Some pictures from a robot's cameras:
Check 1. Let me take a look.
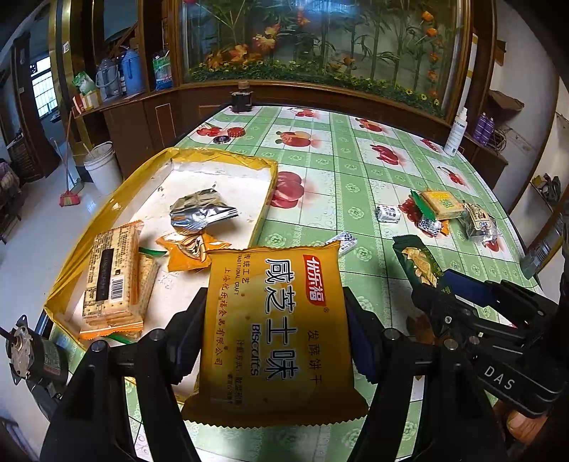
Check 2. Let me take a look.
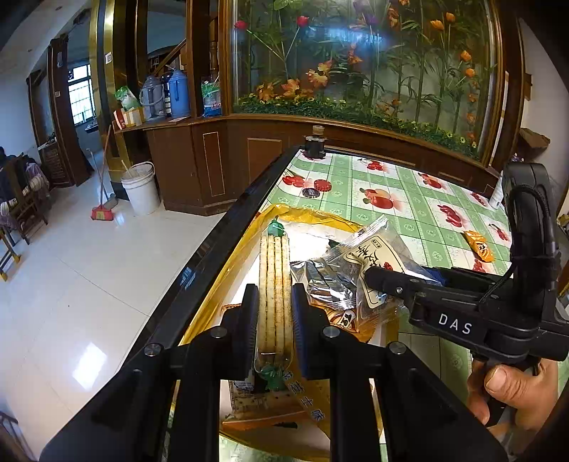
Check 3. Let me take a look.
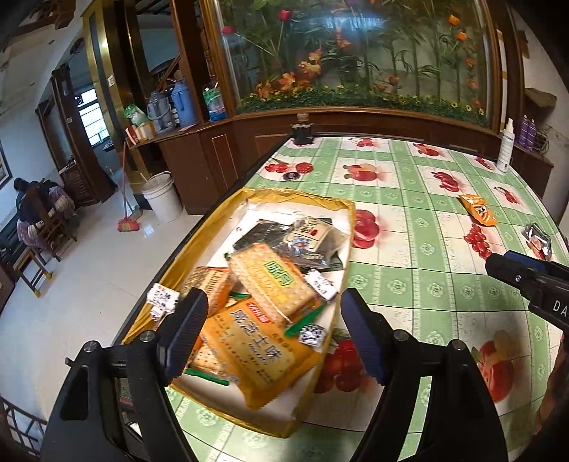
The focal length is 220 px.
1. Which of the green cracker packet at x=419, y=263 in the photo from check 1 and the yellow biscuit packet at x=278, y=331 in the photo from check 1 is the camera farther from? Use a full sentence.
Between the green cracker packet at x=419, y=263 in the photo from check 1 and the yellow biscuit packet at x=278, y=331 in the photo from check 1, the greater distance from the camera belongs to the green cracker packet.
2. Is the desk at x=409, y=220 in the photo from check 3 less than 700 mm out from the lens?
yes
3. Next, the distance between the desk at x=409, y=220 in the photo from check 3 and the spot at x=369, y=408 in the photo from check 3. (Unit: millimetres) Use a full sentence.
The distance of the desk at x=409, y=220 in the photo from check 3 from the spot at x=369, y=408 in the photo from check 3 is about 271 mm.
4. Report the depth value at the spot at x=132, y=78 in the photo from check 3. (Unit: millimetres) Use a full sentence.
In camera coordinates, the spot at x=132, y=78 in the photo from check 3 has a depth of 1307 mm.
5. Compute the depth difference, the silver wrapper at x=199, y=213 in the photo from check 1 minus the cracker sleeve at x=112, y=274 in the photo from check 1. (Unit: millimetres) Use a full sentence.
From the camera, the silver wrapper at x=199, y=213 in the photo from check 1 is more distant than the cracker sleeve at x=112, y=274 in the photo from check 1 by 51 mm.
